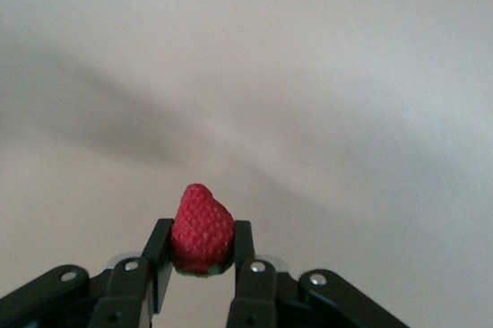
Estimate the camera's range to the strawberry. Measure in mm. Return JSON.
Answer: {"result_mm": 140}
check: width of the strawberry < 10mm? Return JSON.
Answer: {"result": false}
